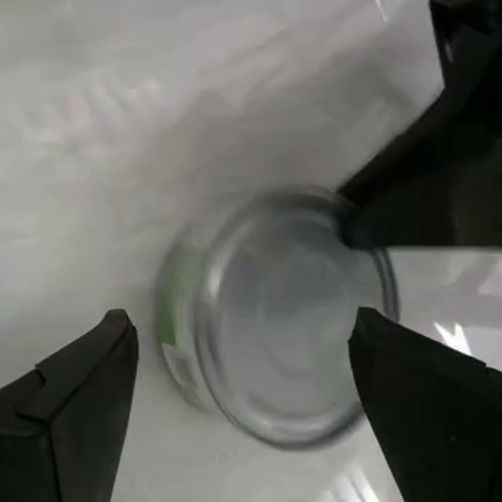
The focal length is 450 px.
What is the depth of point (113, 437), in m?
0.09
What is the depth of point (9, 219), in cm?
13.3
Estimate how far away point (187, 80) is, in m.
0.16
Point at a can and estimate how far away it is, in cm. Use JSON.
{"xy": [267, 285], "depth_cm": 14.5}
